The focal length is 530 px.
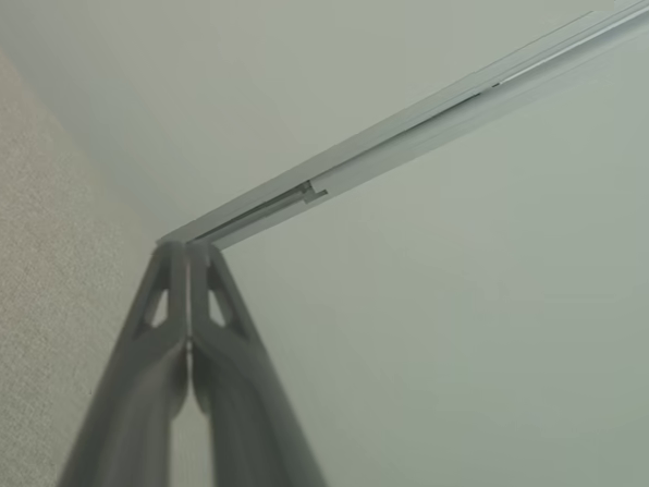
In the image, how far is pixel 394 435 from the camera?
3.421ft

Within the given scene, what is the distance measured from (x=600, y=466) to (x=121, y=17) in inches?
46.03

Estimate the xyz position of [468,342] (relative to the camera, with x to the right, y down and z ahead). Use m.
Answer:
(0.229, 0.162, 0.952)

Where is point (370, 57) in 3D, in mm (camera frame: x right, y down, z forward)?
(57, -234, 684)

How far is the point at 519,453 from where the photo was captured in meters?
1.104

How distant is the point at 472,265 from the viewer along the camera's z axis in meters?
0.877

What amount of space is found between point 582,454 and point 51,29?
117.1 cm

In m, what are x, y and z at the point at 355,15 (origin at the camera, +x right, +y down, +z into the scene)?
(0.038, -0.276, 0.655)

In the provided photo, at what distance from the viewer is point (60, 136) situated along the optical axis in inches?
14.22

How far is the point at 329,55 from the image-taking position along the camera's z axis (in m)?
0.673

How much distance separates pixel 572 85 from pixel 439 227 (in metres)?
0.248

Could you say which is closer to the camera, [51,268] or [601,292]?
[51,268]

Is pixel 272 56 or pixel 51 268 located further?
pixel 272 56

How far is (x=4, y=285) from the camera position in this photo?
0.758 feet

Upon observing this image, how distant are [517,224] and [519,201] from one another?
39 millimetres

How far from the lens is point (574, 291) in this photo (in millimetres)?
929

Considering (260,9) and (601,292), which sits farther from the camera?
(601,292)

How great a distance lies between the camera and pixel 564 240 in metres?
0.878

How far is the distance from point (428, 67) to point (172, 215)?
39.5cm

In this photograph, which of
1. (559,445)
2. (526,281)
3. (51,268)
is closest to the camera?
(51,268)

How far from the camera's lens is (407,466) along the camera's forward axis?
3.571 feet

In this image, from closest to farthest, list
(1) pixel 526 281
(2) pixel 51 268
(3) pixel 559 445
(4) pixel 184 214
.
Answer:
(2) pixel 51 268
(4) pixel 184 214
(1) pixel 526 281
(3) pixel 559 445

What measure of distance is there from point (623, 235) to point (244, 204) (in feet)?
1.837
